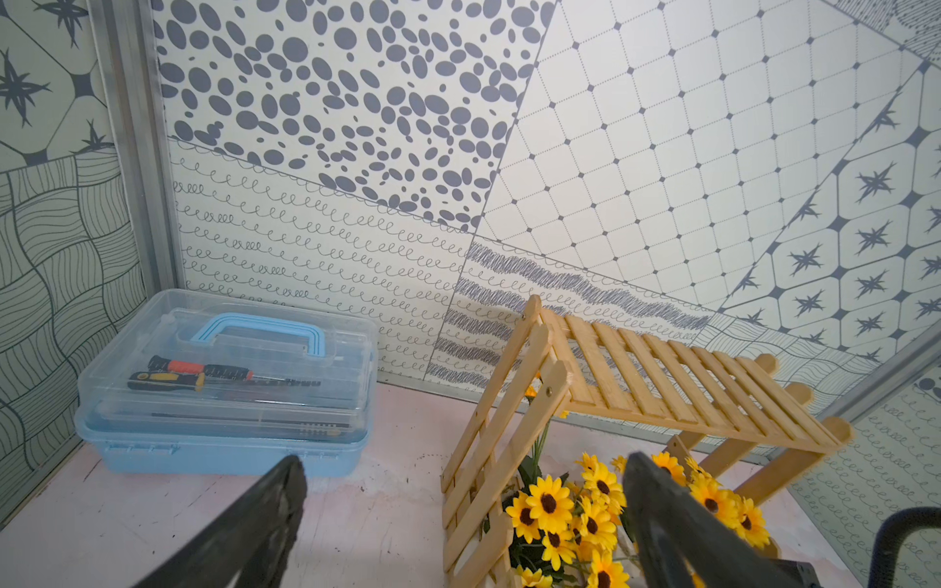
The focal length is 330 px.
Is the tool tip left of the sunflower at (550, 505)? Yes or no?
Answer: yes
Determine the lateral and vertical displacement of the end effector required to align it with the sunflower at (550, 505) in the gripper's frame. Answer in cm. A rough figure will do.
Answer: right 8 cm and down 21 cm
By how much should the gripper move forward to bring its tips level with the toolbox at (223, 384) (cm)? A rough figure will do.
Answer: around 21 cm
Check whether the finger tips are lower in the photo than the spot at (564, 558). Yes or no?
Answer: no
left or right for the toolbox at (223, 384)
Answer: left
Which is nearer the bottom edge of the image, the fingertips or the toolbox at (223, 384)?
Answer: the fingertips
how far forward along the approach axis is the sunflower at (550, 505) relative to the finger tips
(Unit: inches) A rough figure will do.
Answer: around 5 in
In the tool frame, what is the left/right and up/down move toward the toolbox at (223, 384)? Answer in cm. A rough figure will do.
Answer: left 26 cm and down 16 cm
